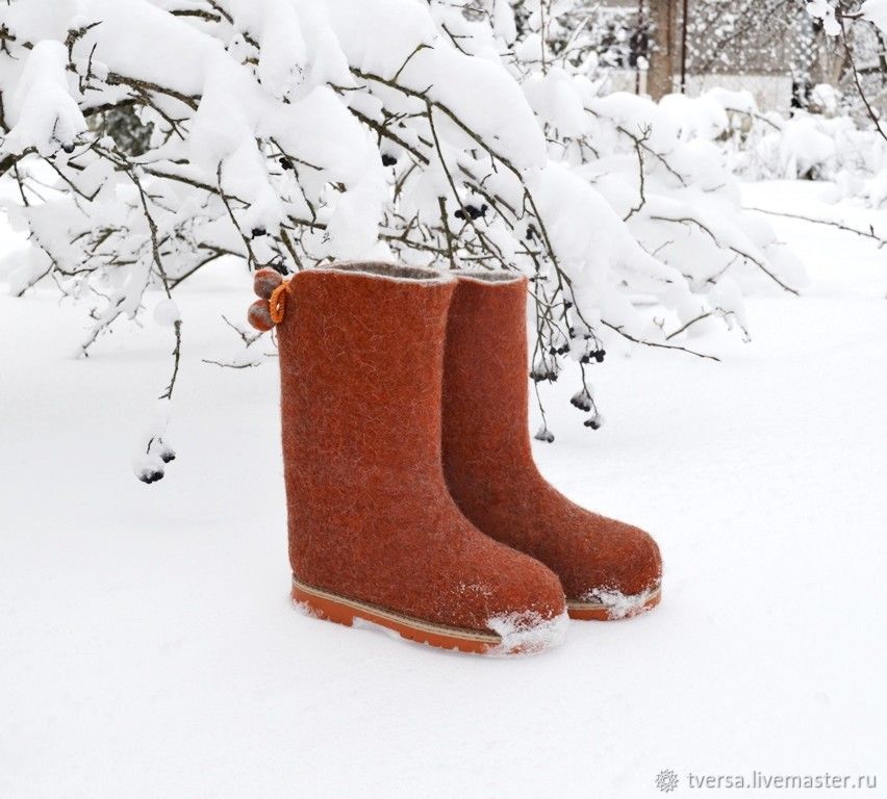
The 3D distance between the tall boot shaft at column 360, row 377 and the boot toe at column 617, row 575 comes to 0.3 m.
To grasp the boot toe at column 617, row 575, the gripper must open about 0.1 m.
The tall boot shaft at column 360, row 377 appears at a camera distance of 1.4 m.
The straight-line distance between the rubber sole at column 391, row 621 and the orange decorative toggle at column 268, row 300 is 0.3 m.
